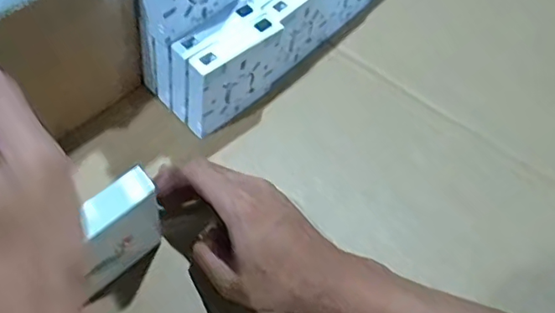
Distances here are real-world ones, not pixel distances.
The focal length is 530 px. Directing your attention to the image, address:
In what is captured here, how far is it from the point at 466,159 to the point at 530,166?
5.3cm

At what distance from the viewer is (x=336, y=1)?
50.5 cm

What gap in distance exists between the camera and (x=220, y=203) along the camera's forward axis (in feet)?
1.18

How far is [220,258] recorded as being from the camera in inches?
14.67

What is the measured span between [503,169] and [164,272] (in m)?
0.30

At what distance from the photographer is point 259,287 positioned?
1.178 feet

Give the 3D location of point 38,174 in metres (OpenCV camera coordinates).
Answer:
(-0.090, 0.007, 0.191)

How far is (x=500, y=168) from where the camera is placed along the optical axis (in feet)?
1.59

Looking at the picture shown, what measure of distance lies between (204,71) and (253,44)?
5.0 centimetres

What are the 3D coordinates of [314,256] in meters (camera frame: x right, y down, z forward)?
(0.023, 0.065, 0.363)

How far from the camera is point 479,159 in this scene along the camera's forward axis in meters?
0.49

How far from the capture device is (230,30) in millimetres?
415

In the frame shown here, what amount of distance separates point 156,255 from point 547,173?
33.7cm

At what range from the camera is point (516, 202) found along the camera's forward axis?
1.550ft

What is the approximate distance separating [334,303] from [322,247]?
0.04 meters

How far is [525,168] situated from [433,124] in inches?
3.23

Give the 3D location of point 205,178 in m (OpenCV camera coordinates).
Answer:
(-0.051, 0.014, 0.366)

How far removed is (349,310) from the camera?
0.35m
